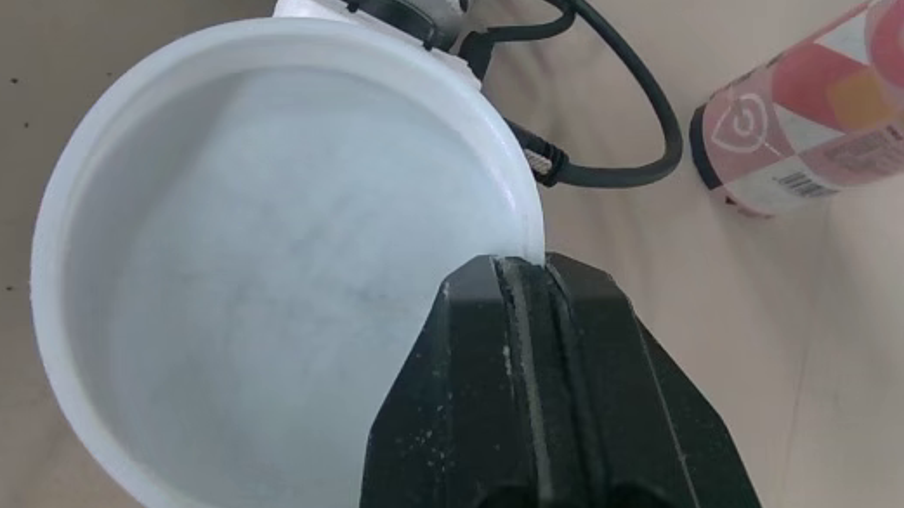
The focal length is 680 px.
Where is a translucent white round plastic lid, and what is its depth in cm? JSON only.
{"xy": [264, 203], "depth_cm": 10.8}
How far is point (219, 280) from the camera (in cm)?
10.6
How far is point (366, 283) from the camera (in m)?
0.11
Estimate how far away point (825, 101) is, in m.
0.25
